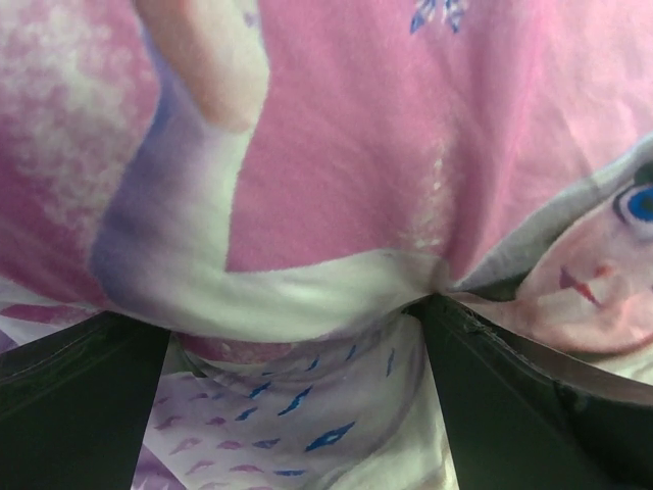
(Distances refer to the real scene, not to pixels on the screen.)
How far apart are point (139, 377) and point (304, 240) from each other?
6.0 cm

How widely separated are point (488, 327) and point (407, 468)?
0.071m

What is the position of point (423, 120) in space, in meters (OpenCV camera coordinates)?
(0.025, -0.032, 0.114)

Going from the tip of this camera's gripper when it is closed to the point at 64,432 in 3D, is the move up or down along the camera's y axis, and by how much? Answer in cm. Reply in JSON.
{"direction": "down", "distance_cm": 1.9}

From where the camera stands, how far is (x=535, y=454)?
7.6cm

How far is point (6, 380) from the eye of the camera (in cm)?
7.1

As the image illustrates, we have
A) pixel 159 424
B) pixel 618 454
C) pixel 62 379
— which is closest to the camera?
pixel 618 454

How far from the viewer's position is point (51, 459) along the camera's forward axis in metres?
0.081

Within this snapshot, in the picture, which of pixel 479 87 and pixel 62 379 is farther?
pixel 479 87

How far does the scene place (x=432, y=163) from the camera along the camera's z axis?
11.7cm

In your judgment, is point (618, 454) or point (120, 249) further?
point (120, 249)

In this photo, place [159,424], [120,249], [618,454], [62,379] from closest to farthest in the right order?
1. [618,454]
2. [62,379]
3. [120,249]
4. [159,424]

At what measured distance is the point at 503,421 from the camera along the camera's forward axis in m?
0.089

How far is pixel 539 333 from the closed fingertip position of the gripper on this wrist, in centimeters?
7.5

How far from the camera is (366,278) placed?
4.88 inches

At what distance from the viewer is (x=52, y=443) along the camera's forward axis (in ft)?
0.266

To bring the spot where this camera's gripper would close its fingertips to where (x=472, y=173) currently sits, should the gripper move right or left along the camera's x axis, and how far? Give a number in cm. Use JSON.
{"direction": "right", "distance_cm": 4.9}

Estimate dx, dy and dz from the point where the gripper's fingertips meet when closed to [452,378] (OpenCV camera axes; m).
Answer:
(0.044, 0.017, -0.029)

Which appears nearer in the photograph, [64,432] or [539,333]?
[64,432]

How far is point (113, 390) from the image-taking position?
0.347 ft

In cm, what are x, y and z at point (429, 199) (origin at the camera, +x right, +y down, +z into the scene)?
(2.8, -1.2, 12.1)

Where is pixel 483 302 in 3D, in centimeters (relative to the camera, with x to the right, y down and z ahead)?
(4.5, 1.7, 12.8)

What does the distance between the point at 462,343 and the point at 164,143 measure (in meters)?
0.088

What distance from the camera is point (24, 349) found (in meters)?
0.089

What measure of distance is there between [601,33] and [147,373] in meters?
0.152

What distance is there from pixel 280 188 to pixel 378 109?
1.25 inches
